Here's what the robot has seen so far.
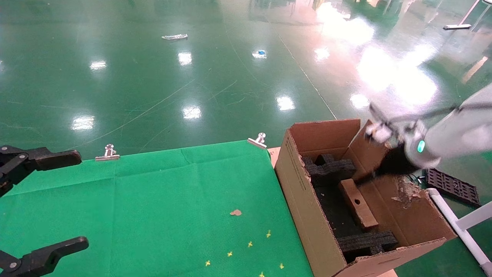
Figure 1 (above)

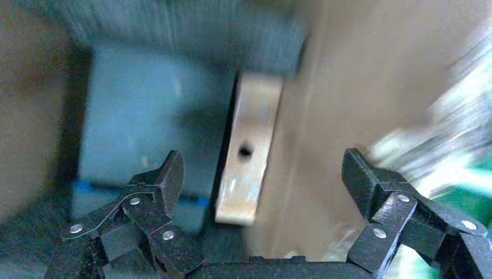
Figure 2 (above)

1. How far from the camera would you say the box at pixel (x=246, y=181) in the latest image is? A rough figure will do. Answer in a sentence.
The camera depth at the box at pixel (x=246, y=181) in the latest image is 32 cm.
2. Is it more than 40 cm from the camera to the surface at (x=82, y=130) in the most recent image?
no
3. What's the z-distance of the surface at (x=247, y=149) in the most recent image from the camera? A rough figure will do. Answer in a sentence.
The surface at (x=247, y=149) in the most recent image is at a depth of 31 cm.
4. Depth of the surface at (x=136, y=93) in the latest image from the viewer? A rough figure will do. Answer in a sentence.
The estimated depth of the surface at (x=136, y=93) in the latest image from the camera is 29 cm.
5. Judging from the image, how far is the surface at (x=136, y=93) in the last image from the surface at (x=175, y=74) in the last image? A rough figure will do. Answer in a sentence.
The direct distance between the surface at (x=136, y=93) in the last image and the surface at (x=175, y=74) in the last image works out to 5 cm.
